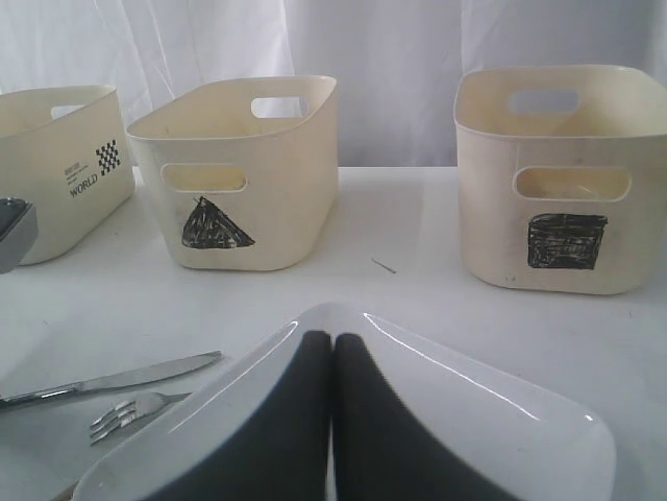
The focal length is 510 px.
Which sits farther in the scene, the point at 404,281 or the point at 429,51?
the point at 429,51

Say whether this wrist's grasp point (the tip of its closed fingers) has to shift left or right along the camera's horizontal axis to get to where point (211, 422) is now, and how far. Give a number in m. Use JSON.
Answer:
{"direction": "left", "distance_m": 0.082}

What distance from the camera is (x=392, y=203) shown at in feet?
2.20

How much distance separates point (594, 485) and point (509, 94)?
44.4 centimetres

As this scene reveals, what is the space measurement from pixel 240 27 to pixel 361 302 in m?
0.50

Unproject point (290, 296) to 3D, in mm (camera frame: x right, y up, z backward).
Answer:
(-41, -66, -506)

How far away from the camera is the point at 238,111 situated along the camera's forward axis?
72.0 cm

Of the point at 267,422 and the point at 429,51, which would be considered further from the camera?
the point at 429,51

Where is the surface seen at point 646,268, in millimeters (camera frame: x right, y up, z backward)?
(269, -33, -445)

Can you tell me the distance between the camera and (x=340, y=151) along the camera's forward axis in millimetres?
839

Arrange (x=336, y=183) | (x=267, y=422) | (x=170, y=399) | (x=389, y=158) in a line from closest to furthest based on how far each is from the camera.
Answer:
(x=267, y=422) < (x=170, y=399) < (x=336, y=183) < (x=389, y=158)

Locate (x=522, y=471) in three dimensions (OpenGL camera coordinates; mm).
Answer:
(114, -144, -309)

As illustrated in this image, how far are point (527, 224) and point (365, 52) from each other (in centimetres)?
42.3

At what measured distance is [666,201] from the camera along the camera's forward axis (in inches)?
15.81

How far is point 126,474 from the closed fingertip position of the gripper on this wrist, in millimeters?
266

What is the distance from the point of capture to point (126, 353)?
0.45 metres

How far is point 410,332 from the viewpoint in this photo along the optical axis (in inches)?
15.91

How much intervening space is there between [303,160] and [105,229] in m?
0.34

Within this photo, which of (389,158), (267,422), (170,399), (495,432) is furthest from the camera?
(389,158)

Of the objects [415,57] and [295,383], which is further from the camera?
[415,57]

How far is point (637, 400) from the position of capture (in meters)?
0.36

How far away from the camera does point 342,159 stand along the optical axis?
0.84 meters

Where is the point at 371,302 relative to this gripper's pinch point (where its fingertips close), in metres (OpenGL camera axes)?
(0.038, -0.036, -0.362)

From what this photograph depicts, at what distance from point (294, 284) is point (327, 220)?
139mm

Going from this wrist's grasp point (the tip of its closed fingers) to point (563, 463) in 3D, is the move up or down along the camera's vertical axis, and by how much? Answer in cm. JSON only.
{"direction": "down", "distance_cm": 10.8}

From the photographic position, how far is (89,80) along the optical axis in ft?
2.90

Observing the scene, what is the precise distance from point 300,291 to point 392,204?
0.21 m
